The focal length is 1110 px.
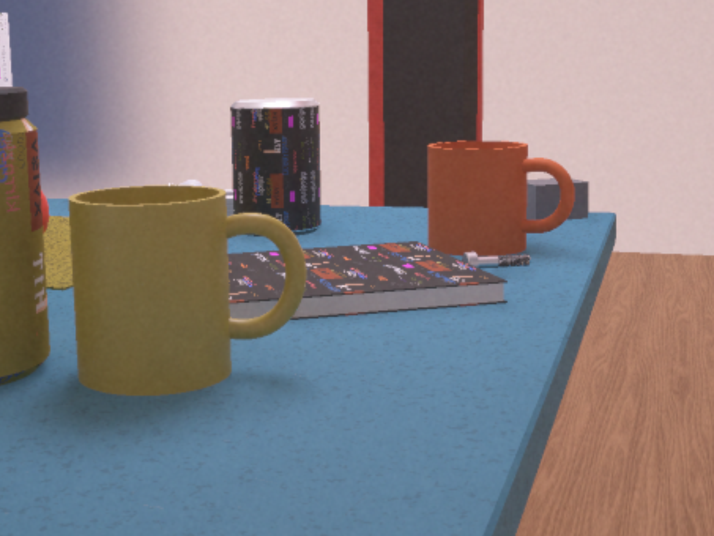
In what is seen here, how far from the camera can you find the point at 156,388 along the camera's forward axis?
0.490 m

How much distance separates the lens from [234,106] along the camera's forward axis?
0.902 metres

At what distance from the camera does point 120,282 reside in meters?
0.481

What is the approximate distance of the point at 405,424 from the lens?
454 mm

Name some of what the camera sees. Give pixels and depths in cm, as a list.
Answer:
- mug (487, 197): 80.5 cm
- bolt (495, 262): 74.8 cm
- can (278, 161): 89.0 cm

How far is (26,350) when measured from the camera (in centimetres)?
50.7

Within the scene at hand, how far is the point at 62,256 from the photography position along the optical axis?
0.820 m

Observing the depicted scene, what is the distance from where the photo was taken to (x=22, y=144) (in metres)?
0.495

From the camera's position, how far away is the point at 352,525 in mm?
359
